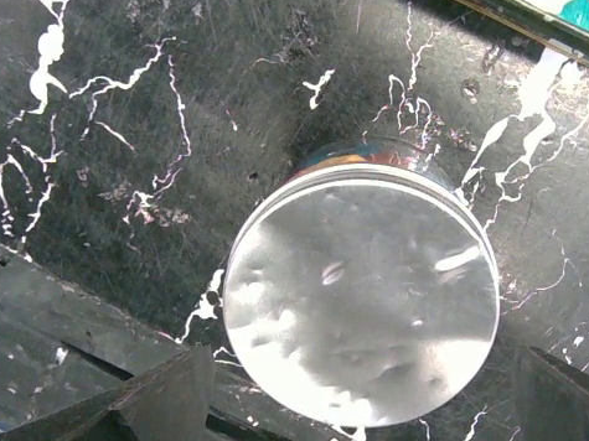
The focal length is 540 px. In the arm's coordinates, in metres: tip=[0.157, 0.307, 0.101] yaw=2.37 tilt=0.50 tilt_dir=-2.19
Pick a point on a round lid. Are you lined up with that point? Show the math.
Round lid: pixel (362, 289)
Where the gripper would land: (366, 330)
Gap right in the picture ≈ -0.001 m
Gap up in the picture ≈ 0.014 m
Picture right, in the arm's axes = (cos(yaw), sin(yaw)) = (cos(2.37), sin(2.37)) = (-0.717, 0.697)
Picture up, in the arm's axes = (-sin(yaw), cos(yaw)) = (-0.697, -0.717)
Move = gap right × picture right + gap up × picture up = -0.001 × (-0.717, 0.697) + 0.014 × (-0.697, -0.717) = (-0.009, -0.011) m
Target = tip + move = (0.157, 0.307) + (-0.009, -0.011) = (0.148, 0.296) m
Distance to move = √((-0.009)² + (-0.011)²) = 0.014 m
Lined up (within 0.02 m)? 0.014 < 0.02, so yes
